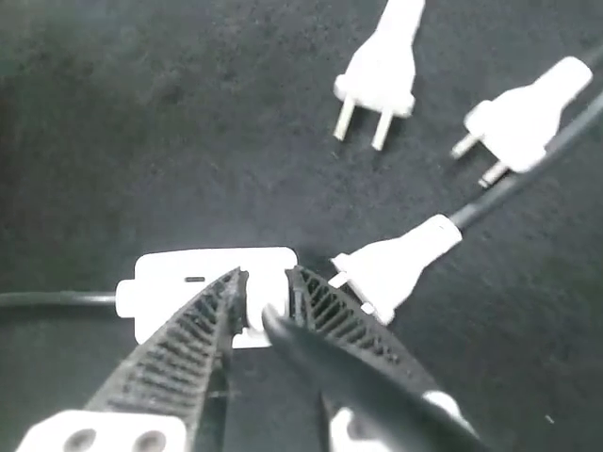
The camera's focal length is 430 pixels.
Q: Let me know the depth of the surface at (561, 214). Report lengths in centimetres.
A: It's 13.7 cm away.
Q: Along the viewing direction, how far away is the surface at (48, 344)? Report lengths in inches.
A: It's roughly 5.8 in from the lens.
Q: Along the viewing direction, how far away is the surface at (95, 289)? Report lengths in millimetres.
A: The camera is 146 mm from the surface at (95, 289).
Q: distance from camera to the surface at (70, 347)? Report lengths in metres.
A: 0.146 m.
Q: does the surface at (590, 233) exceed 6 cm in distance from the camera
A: Yes.
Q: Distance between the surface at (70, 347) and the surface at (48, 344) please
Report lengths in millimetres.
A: Looks like 8 mm.
